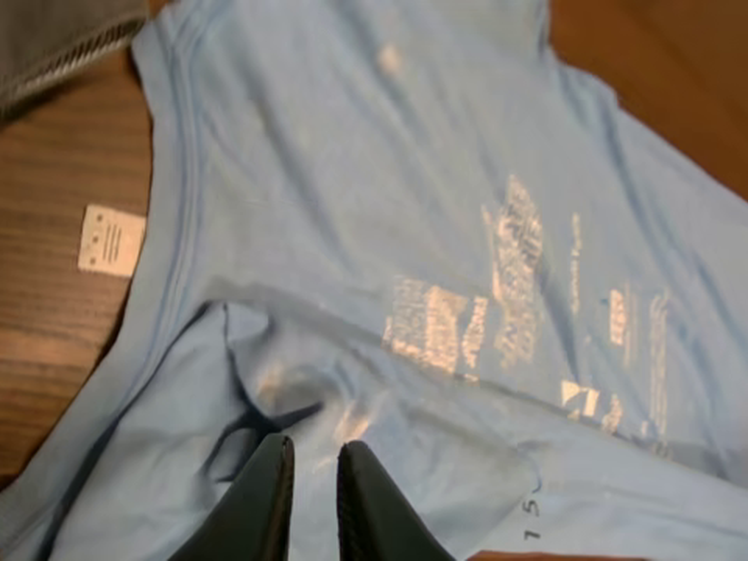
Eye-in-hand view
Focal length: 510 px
How far off are the gripper fingertips from the blue cloth @ (454,279) (m)? A rough figure will do. Digits only.
Answer:
0.23
Relative move from jaws to the white label @ (111,226) (m)? A rough figure will do.
Answer:
0.08 left, 0.00 up and 0.12 forward
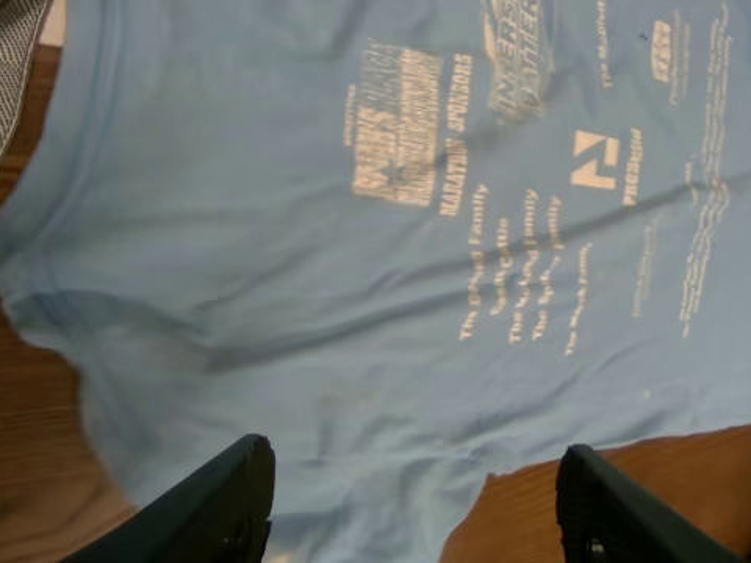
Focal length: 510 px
How far off are the gripper fingertips from the blue cloth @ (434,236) (m)? A rough figure will do. Digits only.
Answer:
0.23
